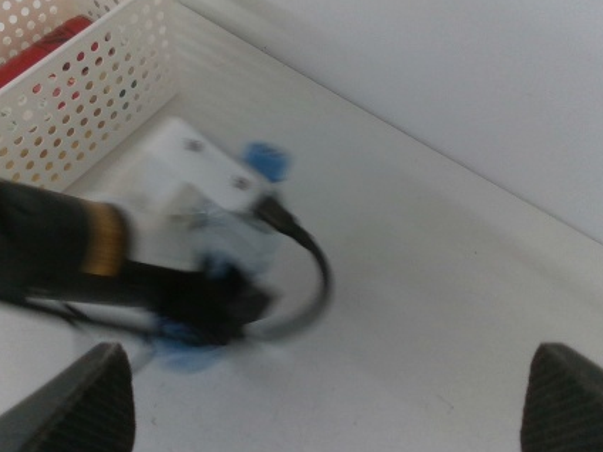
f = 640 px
**Question:** Which has the larger depth value, point <367, 157> or point <339, 381>?
**Answer:** point <367, 157>

**Question:** Camera distance of point <117, 182> (cm)? Roughly is fine.
**Answer:** 61

**Question:** Say the depth of point <393, 343>. Report lengths in cm. Roughly is fine.
**Answer:** 53

**Question:** I want to know how far point <70, 431> is from the camera. Report lengths in cm. Roughly is fine.
**Answer:** 9

